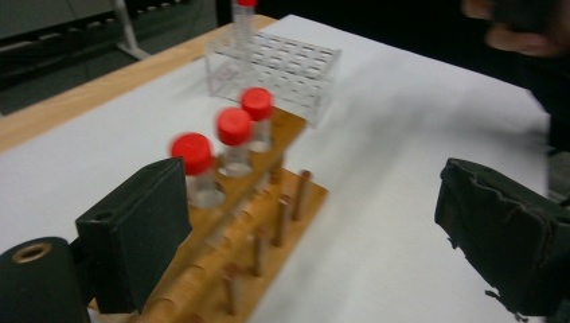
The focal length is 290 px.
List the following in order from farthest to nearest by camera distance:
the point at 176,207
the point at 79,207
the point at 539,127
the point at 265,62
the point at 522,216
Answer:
1. the point at 539,127
2. the point at 265,62
3. the point at 79,207
4. the point at 176,207
5. the point at 522,216

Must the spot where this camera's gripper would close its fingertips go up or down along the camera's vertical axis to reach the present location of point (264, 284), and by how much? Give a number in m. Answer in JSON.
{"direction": "down", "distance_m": 0.084}

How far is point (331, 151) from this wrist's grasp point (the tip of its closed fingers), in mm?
237

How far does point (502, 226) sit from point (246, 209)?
210mm

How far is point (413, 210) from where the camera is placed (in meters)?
0.29

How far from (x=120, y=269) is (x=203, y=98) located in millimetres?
362

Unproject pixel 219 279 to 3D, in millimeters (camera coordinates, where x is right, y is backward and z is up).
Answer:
(-47, -214, -87)

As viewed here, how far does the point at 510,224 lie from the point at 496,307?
0.22 meters

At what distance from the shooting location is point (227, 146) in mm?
165

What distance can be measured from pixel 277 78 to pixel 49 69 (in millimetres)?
1759

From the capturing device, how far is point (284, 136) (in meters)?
0.23

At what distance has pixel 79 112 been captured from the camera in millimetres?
392

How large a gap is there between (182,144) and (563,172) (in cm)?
168.9

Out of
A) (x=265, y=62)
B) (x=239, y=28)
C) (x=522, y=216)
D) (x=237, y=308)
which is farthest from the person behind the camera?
(x=239, y=28)

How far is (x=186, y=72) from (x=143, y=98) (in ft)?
0.29

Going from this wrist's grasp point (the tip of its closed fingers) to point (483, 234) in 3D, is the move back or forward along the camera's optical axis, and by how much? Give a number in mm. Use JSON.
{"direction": "back", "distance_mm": 38}

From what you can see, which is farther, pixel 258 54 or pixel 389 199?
pixel 258 54

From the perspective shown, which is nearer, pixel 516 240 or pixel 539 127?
pixel 516 240

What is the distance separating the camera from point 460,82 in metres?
0.48

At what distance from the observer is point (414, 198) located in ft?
0.99

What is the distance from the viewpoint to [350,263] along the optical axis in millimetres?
247

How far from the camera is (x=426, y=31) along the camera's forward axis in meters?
0.77

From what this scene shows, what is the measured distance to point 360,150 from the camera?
1.146 ft

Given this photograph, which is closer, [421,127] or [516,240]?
[516,240]

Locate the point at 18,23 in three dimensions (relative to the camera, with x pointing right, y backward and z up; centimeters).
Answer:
(-118.4, -129.4, 61.4)

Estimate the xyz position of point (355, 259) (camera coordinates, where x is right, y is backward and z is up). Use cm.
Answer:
(6.2, -25.0, -8.4)

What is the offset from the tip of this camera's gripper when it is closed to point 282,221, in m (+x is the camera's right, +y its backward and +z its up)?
(-0.011, -0.099, -0.037)
